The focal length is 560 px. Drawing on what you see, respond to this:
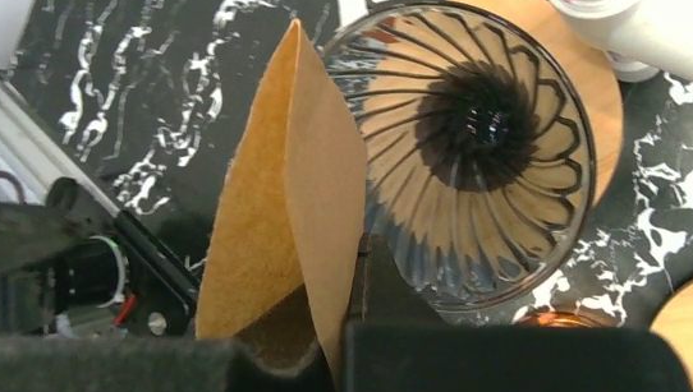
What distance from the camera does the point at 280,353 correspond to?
0.07 m

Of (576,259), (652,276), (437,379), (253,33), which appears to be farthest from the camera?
(253,33)

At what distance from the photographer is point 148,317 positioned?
1.681 feet

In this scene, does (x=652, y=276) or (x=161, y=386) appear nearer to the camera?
(x=161, y=386)

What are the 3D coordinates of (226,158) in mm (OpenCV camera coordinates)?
(-97, -31, 461)

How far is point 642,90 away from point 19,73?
0.61 m

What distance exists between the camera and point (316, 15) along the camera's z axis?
41.1cm

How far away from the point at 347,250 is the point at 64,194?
52.1cm

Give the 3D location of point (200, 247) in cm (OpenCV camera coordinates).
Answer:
(-12.3, 4.3, 48.2)

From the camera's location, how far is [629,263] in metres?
0.31

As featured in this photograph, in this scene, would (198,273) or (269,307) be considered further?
(198,273)

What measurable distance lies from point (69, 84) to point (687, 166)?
54.7 cm

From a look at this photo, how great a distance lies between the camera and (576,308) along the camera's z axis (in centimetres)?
32.4

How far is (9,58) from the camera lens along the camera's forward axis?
62.2 cm

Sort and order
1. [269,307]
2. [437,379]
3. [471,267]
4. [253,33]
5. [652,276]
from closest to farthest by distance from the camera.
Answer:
[437,379], [269,307], [471,267], [652,276], [253,33]

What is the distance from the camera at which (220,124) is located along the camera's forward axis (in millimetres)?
464

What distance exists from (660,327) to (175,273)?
0.38m

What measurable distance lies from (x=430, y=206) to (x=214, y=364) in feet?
0.70

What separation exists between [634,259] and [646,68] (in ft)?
0.36

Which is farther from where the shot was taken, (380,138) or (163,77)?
(163,77)

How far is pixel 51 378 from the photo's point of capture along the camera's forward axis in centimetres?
3.3

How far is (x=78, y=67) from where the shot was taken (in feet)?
1.83

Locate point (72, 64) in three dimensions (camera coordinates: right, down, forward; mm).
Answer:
(-271, -131, 564)
